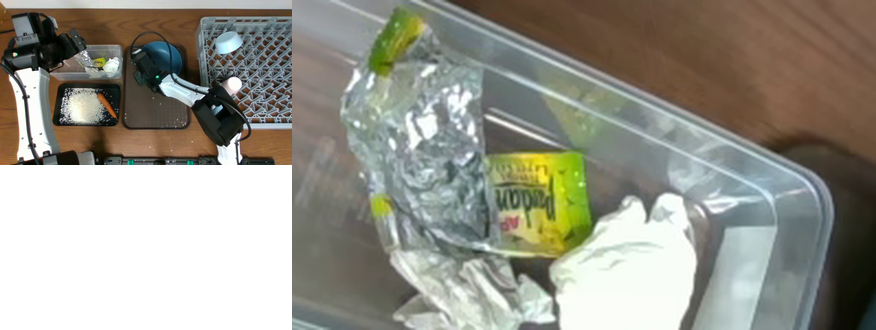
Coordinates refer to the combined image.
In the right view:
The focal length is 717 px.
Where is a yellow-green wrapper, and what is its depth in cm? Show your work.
Pixel: (534, 203)
Edges: (535, 153), (547, 255)
Size in the image = √((547 − 535)² + (255 − 153)²) = 103 px
Actual size ≈ 5.3 cm
Depth = focal length × actual size / size in the image = 717 × 5.3 / 103 = 36.9 cm
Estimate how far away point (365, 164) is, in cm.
27.7
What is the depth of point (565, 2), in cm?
39.0
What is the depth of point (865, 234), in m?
0.45
